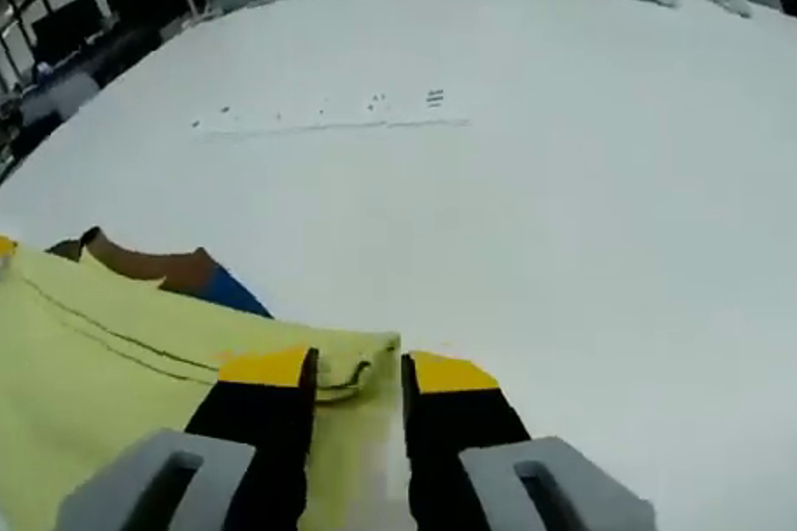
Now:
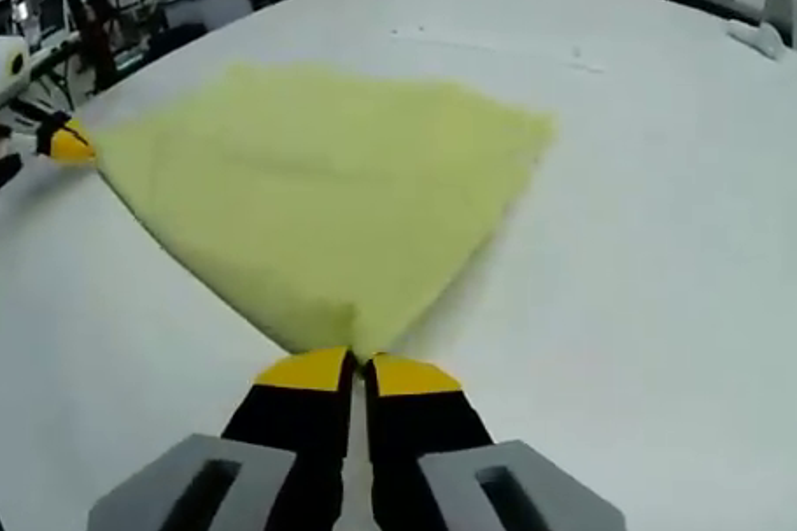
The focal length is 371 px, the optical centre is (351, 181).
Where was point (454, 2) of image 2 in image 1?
[274, 48]
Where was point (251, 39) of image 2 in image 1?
[60, 161]
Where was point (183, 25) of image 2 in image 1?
[37, 120]
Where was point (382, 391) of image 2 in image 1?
on the gripper
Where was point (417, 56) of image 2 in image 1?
[216, 164]
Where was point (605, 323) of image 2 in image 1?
out of view
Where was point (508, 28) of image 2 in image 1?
[337, 74]
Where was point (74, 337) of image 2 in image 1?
out of view
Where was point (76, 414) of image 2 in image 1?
out of view
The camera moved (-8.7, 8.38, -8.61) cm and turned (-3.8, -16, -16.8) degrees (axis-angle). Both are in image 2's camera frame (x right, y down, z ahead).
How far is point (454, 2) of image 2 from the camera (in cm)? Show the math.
In image 1: (274, 48)
Lens distortion: too large to triangulate
Depth by eye ≈ 56.8 cm
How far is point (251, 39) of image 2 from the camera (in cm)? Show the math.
In image 1: (60, 161)
Lens distortion: too large to triangulate
Depth by eye ≈ 58.4 cm
